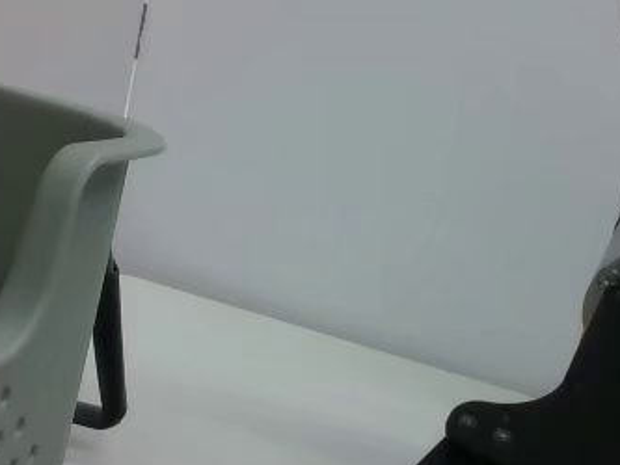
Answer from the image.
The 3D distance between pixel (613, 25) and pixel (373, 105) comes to 17.5 centimeters.
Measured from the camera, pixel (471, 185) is 83.0 centimeters away.
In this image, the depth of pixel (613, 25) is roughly 79.0 centimeters.
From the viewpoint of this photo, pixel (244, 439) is 60.9 centimeters away.
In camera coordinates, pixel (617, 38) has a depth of 79.0 centimeters.
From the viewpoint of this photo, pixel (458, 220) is 83.6 centimeters away.
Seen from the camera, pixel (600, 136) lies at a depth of 80.1 centimeters.
